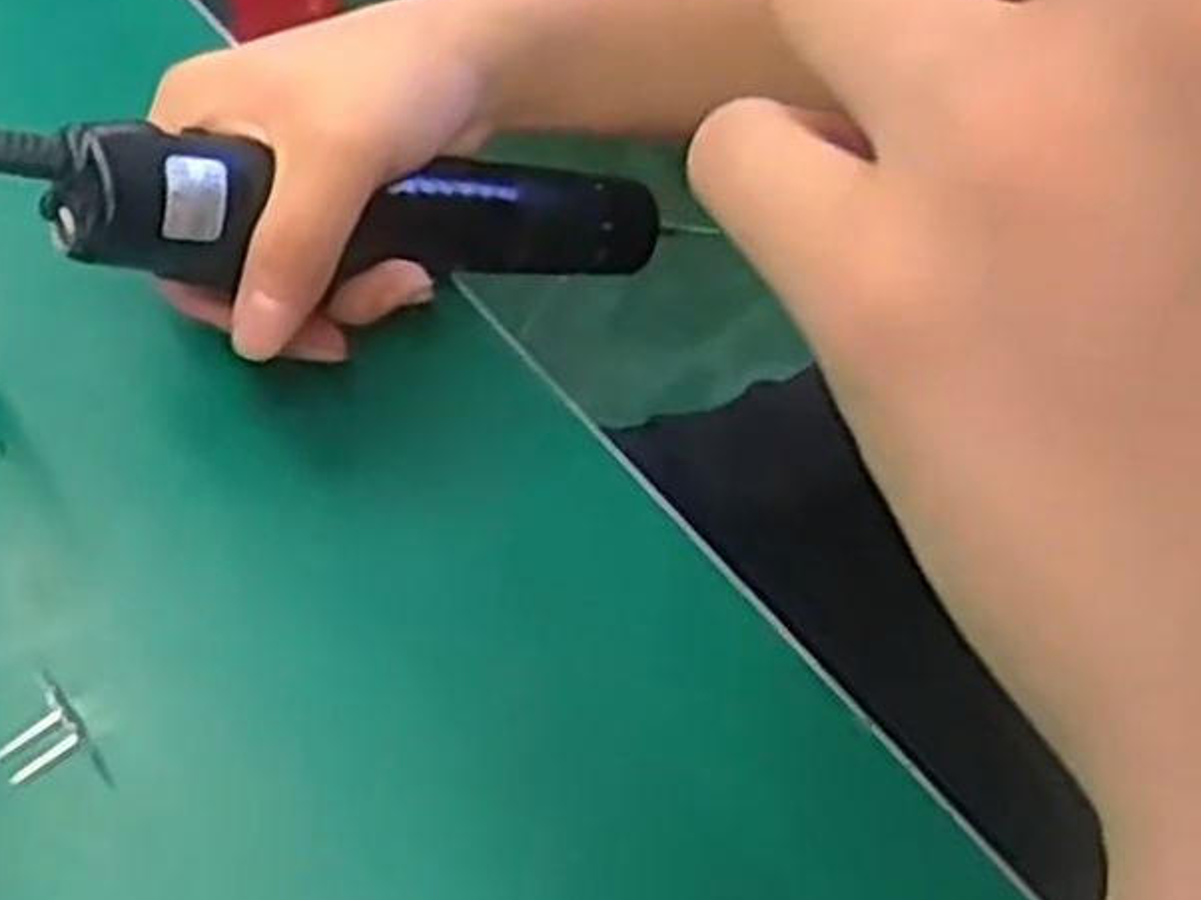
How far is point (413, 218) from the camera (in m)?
0.421
